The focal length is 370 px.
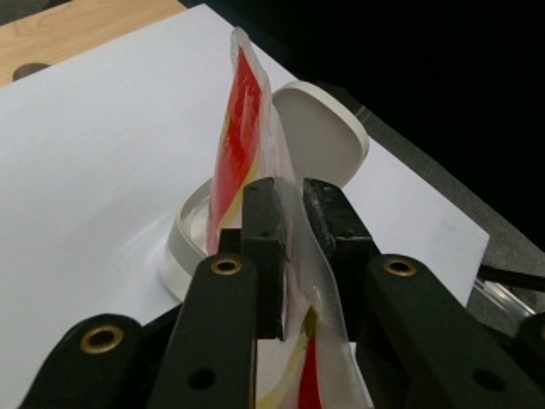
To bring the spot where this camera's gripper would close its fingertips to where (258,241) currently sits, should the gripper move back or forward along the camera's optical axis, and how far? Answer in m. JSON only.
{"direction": "back", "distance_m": 0.029}

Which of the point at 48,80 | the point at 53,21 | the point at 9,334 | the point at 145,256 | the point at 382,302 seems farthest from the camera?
the point at 53,21

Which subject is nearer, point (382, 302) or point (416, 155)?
point (382, 302)

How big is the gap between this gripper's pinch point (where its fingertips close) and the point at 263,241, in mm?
30

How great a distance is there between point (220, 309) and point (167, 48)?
451 millimetres

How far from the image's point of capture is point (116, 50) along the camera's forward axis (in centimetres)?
41.5

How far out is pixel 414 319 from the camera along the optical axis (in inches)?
2.42

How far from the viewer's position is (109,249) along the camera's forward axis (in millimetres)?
305

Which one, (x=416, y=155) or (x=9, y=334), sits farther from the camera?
(x=416, y=155)

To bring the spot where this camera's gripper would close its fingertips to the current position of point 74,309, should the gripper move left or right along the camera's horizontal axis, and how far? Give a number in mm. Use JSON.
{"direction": "left", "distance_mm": 156}

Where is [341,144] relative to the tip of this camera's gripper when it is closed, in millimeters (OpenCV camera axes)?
(38, -39, 118)

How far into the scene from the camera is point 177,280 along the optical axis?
11.17 inches

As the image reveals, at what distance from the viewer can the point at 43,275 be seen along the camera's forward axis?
277 mm

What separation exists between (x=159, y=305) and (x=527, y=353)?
27.9 centimetres

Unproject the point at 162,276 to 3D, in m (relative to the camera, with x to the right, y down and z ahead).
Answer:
(-0.091, 0.060, 0.300)

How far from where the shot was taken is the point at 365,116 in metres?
1.470

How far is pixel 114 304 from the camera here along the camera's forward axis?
0.941 ft

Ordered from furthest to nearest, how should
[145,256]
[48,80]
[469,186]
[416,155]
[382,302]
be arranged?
[416,155]
[469,186]
[48,80]
[145,256]
[382,302]

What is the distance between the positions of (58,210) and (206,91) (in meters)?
0.217

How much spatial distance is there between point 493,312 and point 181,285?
4.636 feet

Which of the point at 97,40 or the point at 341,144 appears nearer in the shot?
the point at 341,144

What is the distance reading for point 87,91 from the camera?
14.74 inches

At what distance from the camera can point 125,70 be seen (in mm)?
405

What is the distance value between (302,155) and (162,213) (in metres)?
0.155

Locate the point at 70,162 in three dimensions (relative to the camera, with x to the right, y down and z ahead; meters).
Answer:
(-0.186, -0.038, 0.330)

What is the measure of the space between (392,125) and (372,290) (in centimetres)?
127.8

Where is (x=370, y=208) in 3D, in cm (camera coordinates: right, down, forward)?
(11.3, 0.5, 43.7)
